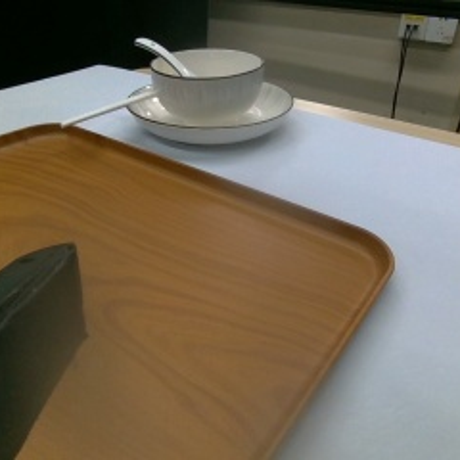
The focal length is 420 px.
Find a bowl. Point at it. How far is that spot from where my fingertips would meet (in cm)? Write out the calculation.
Where the fingertips would meet: pixel (275, 253), depth ≈ 11.2 cm
Bowl: pixel (217, 94), depth ≈ 39.1 cm
Forward = object depth − fingertip depth = 39.1 − 11.2 = 27.9 cm
Right of the fingertips ≈ -3.2 cm
Down from the fingertips ≈ -13.3 cm
Straight-line distance = √(forward² + right² + down²) = √(27.9² + (-3.2)² + (-13.3)²) = 31.1 cm
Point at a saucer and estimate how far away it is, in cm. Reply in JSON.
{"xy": [238, 129], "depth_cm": 39.3}
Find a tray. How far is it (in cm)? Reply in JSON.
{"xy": [232, 282], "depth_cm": 25.0}
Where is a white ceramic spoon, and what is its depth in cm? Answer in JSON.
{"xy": [146, 43], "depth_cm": 43.9}
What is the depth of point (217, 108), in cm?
40.1
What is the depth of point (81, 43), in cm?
101.4
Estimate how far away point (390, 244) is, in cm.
29.1
